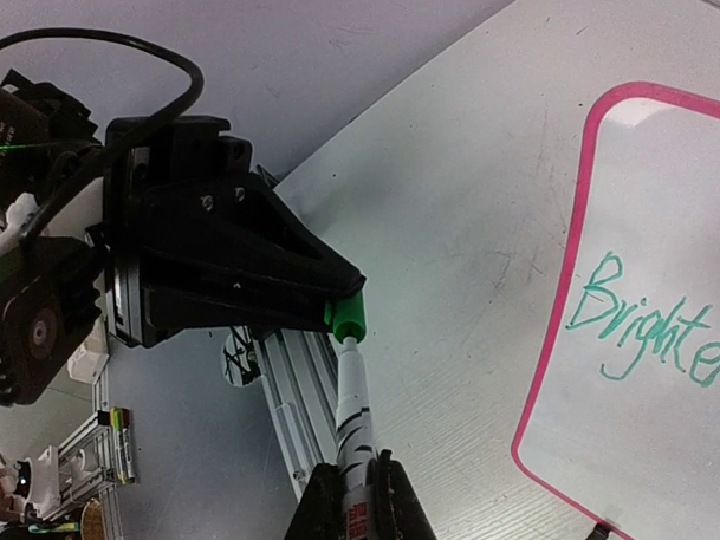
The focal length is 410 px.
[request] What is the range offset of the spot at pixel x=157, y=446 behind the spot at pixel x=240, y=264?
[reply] 0.42 m
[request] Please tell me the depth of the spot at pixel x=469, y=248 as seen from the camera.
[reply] 0.41 m
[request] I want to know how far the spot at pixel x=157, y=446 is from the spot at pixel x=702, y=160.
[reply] 0.71 m
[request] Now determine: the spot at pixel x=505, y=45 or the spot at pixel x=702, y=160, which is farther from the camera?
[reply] The spot at pixel x=505, y=45
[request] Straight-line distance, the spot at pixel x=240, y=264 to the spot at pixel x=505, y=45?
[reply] 0.55 m
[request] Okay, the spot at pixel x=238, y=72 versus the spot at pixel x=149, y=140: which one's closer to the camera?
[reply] The spot at pixel x=149, y=140
